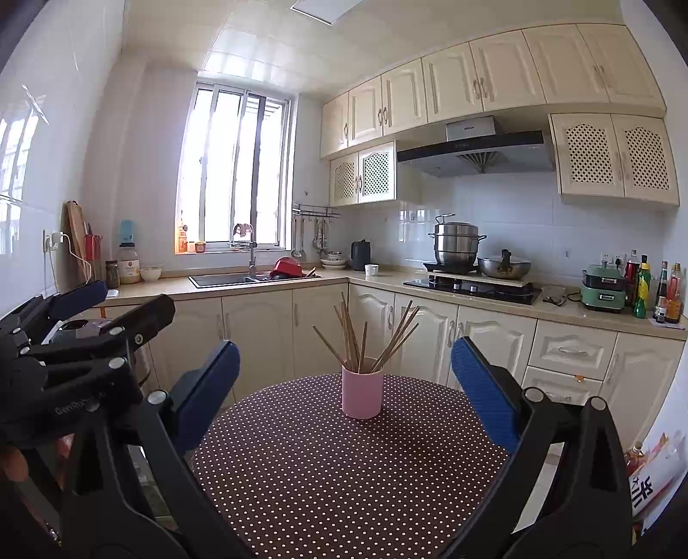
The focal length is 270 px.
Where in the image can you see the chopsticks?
(363, 345)

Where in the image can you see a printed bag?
(654, 473)

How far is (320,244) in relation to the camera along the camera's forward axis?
91.26 inches

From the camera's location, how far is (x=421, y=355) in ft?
4.514

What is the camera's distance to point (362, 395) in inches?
17.83

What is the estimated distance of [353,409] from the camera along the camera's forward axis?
1.512 ft

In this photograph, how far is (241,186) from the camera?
1913 millimetres

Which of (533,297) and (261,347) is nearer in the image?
(533,297)

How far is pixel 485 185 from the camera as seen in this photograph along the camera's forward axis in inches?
62.07

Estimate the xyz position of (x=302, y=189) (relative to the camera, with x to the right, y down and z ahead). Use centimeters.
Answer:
(-35.8, -64.0, 216.5)

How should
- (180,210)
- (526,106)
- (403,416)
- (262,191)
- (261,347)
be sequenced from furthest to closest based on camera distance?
1. (262,191)
2. (180,210)
3. (261,347)
4. (526,106)
5. (403,416)

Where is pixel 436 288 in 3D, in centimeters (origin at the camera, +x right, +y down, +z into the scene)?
(49.9, 12.5, 138.0)

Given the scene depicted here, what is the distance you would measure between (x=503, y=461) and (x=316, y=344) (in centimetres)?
147.0

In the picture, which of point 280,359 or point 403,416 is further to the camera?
point 280,359

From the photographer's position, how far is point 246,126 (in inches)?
73.58

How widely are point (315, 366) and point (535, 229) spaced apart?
1.688 meters

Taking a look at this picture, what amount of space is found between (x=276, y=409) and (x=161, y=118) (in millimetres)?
1924

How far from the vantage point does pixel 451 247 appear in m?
1.435

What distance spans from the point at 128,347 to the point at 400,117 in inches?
72.74
